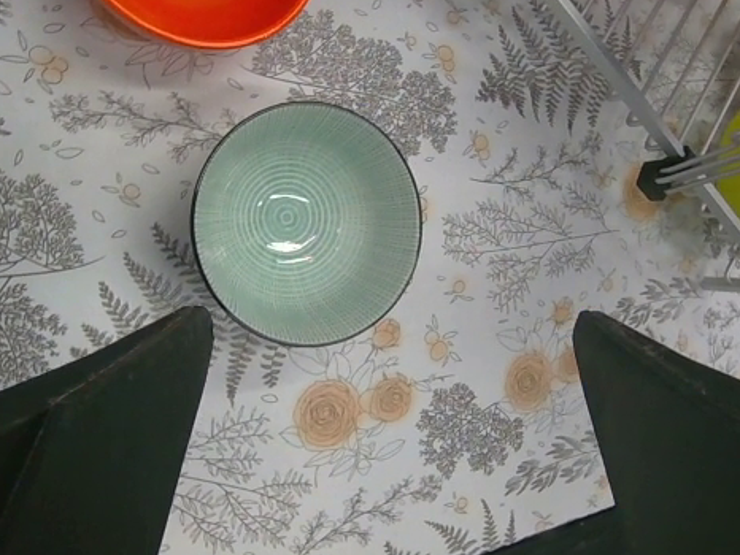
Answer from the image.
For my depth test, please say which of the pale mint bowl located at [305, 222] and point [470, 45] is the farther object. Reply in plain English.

Point [470, 45] lies farther out.

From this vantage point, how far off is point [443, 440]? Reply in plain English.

39 cm, roughly.

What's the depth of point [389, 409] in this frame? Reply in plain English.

Its depth is about 38 cm.

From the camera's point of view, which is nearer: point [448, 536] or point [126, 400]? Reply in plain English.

That would be point [126, 400].

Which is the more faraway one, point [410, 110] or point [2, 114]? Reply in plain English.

Point [410, 110] sits farther back.

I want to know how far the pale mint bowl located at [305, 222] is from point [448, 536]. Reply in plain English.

My estimate is 22 cm.

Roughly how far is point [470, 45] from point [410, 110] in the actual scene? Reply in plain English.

Best guess: 6 cm.

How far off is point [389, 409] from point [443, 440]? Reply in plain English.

Around 5 cm, point to point.

